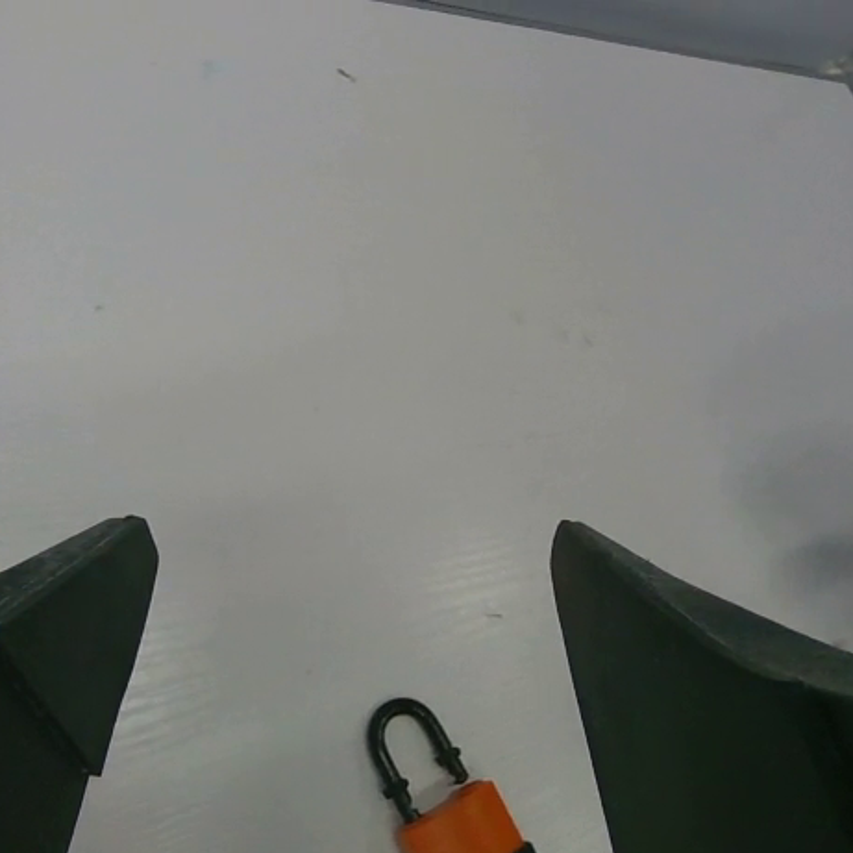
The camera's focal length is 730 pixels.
Query: How far is the orange padlock from where the fingertips are? Report lengths in cm. Return JSON.
Result: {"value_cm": 17.7}
